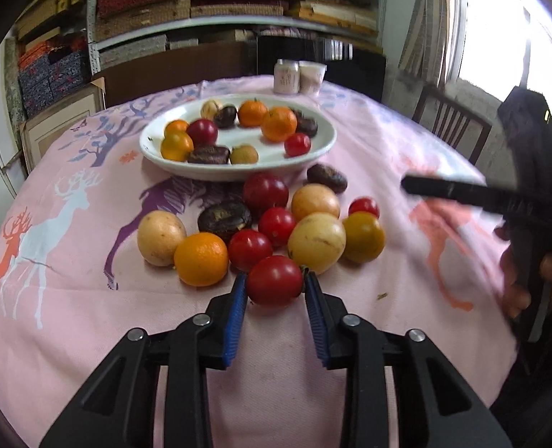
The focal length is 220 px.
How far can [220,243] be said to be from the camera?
13.9cm

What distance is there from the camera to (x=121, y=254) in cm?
15.3

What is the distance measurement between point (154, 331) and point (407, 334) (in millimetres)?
141

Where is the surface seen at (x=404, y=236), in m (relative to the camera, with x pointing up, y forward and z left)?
(-0.011, 0.182, -0.121)

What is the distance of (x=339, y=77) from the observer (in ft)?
3.810

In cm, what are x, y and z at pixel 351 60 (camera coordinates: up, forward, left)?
(108.0, 109.8, -50.0)

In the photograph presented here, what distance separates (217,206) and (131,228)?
0.292 ft

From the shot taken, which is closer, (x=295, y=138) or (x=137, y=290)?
(x=137, y=290)

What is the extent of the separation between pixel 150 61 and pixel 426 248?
4.412 feet

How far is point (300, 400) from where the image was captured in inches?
3.67

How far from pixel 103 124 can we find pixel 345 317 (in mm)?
590

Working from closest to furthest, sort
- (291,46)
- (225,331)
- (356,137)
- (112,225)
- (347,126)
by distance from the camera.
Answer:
(225,331) < (112,225) < (356,137) < (347,126) < (291,46)

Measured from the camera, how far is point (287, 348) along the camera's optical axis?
11.7 centimetres

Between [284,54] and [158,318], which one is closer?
[158,318]

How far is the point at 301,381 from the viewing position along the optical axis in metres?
0.102

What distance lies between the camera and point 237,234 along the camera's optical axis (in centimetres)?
14.7

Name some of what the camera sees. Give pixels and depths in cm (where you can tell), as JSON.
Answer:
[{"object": "yellow fruit", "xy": [316, 242], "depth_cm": 13.1}, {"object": "pink tablecloth", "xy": [81, 303]}, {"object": "white plate", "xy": [316, 149]}]

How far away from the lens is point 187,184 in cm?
22.0
